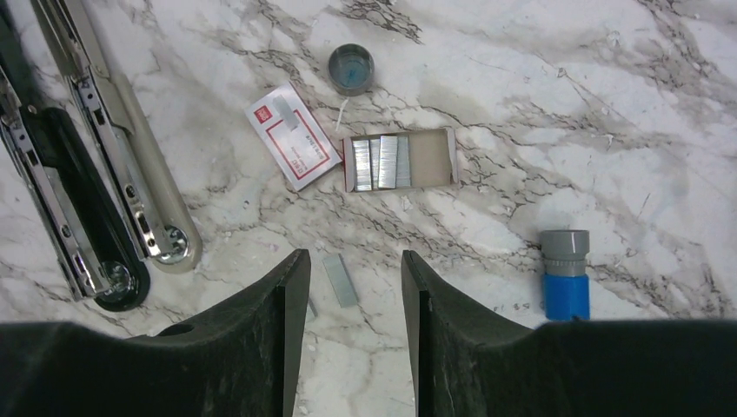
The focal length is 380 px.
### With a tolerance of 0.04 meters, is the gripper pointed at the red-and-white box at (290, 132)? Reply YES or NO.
NO

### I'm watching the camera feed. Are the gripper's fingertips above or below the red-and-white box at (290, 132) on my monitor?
below

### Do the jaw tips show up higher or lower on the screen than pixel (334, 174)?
lower

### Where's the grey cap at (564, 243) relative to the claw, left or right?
right

